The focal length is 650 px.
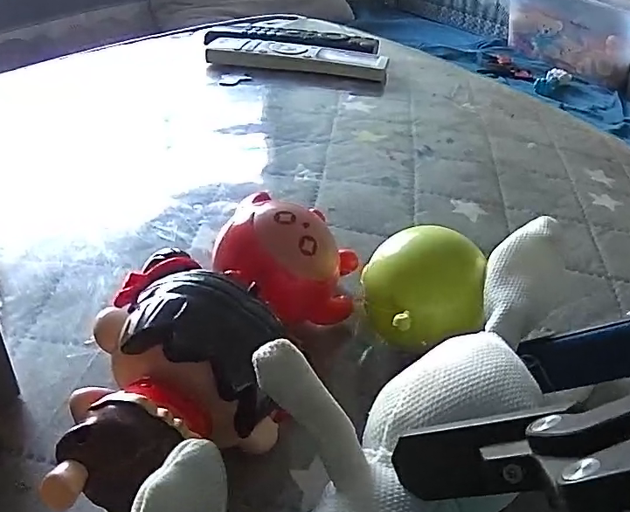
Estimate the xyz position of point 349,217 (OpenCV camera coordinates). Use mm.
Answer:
(18, -20, 337)

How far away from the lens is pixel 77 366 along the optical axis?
9.33 inches

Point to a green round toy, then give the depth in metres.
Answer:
(421,285), 0.224 metres

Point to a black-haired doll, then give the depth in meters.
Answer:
[190, 346], 0.177 meters

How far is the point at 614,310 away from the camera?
28.7 centimetres

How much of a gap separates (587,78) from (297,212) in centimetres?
171.1

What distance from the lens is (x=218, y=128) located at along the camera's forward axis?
1.425 ft

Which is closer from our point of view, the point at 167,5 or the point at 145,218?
the point at 145,218

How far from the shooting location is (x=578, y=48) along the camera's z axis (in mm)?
1683

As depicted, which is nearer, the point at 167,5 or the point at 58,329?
the point at 58,329

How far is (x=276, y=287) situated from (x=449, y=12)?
6.868 ft

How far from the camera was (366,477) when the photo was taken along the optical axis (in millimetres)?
149

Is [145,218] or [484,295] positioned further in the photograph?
[145,218]

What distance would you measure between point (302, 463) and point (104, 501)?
0.233 feet

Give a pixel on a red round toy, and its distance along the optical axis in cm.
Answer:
[281,259], 23.0 cm

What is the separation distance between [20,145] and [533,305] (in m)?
0.355

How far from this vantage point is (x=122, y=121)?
44.3 cm

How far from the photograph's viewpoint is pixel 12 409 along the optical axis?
0.710 ft

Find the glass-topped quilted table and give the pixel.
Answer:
(522, 162)

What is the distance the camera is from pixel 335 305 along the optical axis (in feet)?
0.820

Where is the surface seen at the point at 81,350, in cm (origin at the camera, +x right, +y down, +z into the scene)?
(-9.3, 3.5, 24.5)
